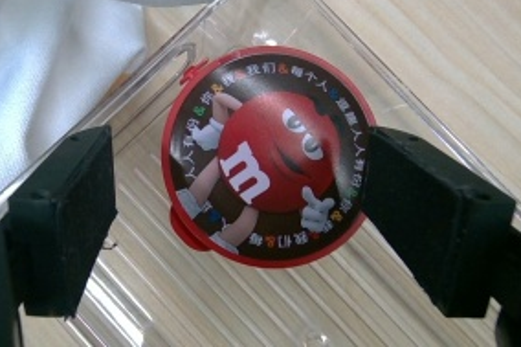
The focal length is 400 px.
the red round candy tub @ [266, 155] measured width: 5.3 cm
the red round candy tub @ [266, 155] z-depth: 11.1 cm
